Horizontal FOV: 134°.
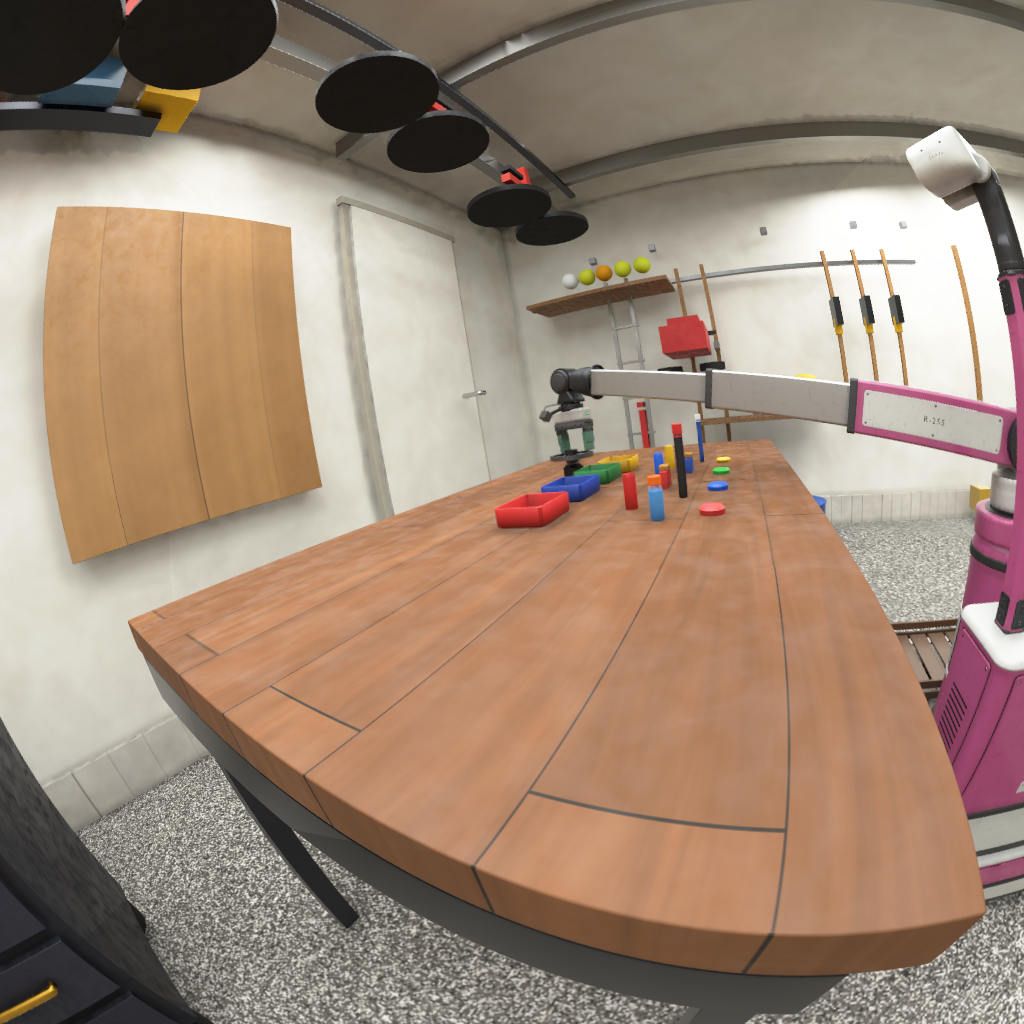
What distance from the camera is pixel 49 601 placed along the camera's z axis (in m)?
0.849

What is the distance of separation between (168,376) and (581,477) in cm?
149.9

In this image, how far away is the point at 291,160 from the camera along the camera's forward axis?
1.614 metres

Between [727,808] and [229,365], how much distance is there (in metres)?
1.918

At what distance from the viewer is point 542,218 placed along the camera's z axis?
202.6 centimetres

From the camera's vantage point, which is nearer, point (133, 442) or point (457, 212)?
point (133, 442)

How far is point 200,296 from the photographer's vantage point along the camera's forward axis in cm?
127.6

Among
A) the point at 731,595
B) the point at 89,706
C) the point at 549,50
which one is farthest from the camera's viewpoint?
the point at 549,50

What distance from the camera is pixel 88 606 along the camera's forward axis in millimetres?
983

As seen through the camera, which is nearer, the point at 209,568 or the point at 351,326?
the point at 209,568

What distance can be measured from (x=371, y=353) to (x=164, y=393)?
1.134m

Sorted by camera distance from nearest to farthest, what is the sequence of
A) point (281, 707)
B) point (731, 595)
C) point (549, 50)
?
1. point (281, 707)
2. point (731, 595)
3. point (549, 50)

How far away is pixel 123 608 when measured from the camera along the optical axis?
1.106 metres

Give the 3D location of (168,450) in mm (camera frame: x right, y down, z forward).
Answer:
(-1239, -222, 1225)

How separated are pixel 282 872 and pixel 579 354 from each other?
148.18 inches

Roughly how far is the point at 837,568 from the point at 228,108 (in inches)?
107.63

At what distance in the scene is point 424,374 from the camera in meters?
2.486

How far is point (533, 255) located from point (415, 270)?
152.0 cm

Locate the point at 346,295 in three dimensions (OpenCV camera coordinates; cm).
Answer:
(-87.9, -115.0, 201.1)

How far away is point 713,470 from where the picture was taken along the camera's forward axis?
90.8cm

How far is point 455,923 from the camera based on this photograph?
0.582 feet

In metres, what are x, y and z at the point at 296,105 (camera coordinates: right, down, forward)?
(-1.078, -2.034, 1.311)

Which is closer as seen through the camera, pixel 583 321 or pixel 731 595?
pixel 731 595
